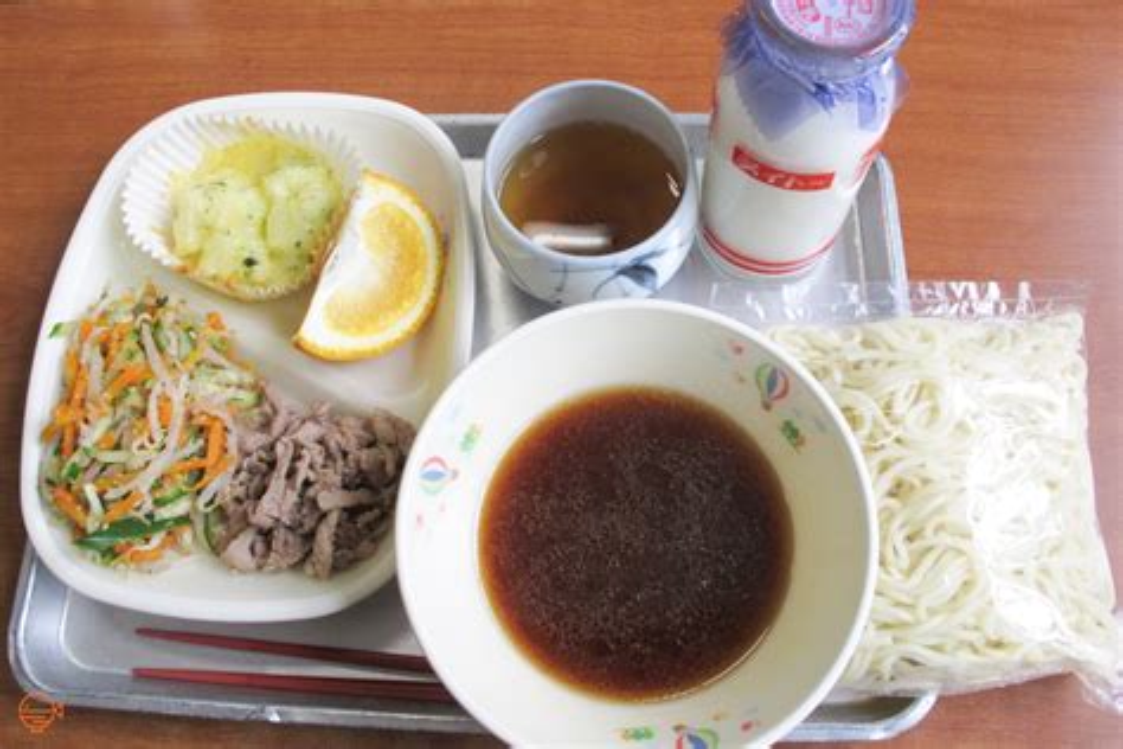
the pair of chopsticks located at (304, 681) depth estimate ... 21.3 inches
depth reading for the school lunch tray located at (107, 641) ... 22.1 inches
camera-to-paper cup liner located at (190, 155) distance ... 24.1 inches
